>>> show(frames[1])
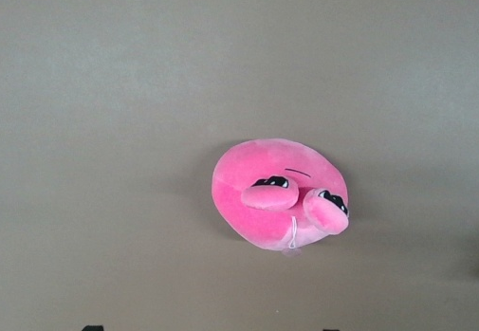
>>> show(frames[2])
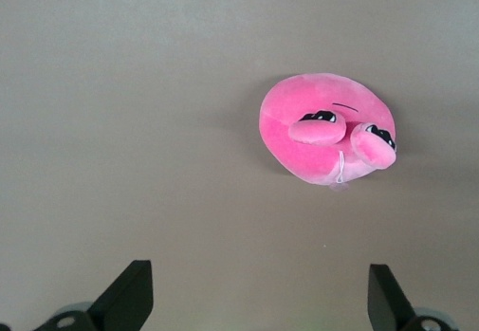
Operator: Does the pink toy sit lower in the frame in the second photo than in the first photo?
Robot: no
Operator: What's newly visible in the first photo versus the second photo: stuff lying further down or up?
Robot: up
